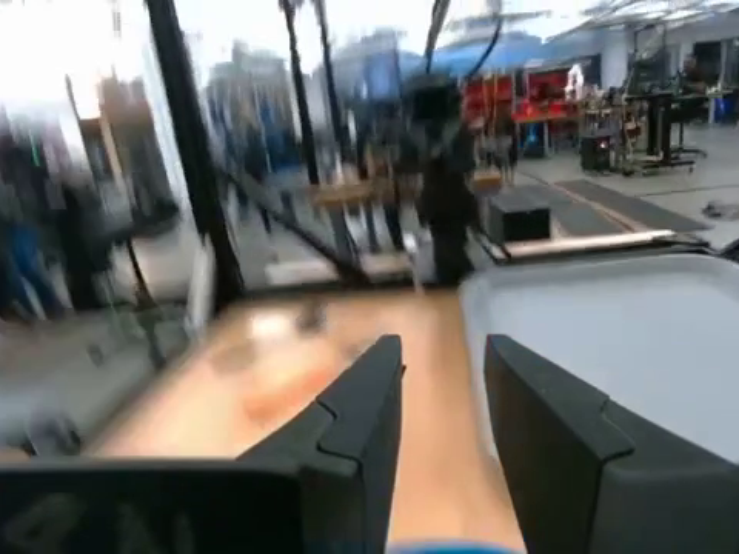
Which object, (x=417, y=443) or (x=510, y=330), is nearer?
(x=417, y=443)

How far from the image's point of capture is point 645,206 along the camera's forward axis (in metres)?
3.949

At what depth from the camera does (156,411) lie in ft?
1.750

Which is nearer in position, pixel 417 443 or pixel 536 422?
pixel 536 422

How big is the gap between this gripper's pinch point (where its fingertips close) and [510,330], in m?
0.492

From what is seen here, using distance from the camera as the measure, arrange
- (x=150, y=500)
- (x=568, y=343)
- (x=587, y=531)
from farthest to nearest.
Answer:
(x=568, y=343) > (x=587, y=531) > (x=150, y=500)

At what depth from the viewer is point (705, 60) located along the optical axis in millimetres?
4719

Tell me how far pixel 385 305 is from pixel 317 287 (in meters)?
0.136

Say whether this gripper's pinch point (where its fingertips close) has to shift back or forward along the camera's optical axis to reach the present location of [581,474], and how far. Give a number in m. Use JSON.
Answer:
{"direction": "back", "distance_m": 0.046}

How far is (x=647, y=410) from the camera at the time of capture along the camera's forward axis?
393 millimetres

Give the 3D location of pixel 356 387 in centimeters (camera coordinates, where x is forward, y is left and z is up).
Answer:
(8.0, 0.2, -1.7)

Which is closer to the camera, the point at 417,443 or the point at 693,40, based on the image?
the point at 417,443

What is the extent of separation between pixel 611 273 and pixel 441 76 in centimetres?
34.6

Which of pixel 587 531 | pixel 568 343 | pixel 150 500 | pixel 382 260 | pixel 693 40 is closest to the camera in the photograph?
pixel 150 500

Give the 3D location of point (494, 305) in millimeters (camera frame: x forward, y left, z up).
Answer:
(655, -167, -38)

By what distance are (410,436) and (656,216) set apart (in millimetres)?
3930

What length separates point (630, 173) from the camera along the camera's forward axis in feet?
16.992

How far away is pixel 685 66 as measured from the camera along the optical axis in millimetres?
4768

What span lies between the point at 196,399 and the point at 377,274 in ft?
1.123

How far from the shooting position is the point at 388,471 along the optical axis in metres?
0.082

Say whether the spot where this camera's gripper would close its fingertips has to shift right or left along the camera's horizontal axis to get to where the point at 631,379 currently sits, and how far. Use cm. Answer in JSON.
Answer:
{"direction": "right", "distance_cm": 22.1}

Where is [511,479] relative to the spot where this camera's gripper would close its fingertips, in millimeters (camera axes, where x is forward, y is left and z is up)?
(-21, -8, -17)

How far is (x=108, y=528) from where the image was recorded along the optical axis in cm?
3.6

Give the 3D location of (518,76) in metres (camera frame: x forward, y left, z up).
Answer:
(5.096, -1.542, 2.078)

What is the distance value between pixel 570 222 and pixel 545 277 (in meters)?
3.456

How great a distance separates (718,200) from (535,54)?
2281 mm

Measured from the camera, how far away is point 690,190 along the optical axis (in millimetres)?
4362
